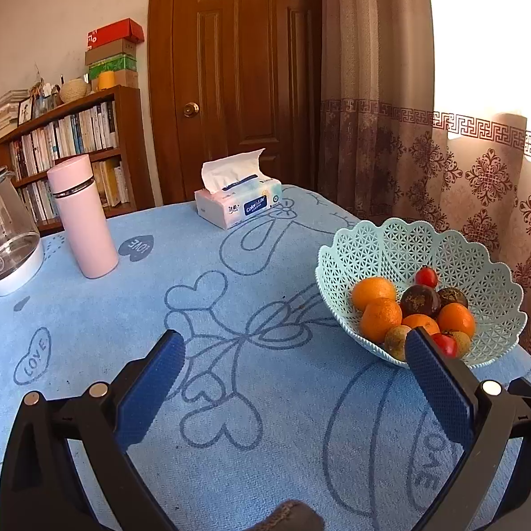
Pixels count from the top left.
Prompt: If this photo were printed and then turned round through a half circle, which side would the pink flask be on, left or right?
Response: right

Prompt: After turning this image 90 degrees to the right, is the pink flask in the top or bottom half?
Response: top

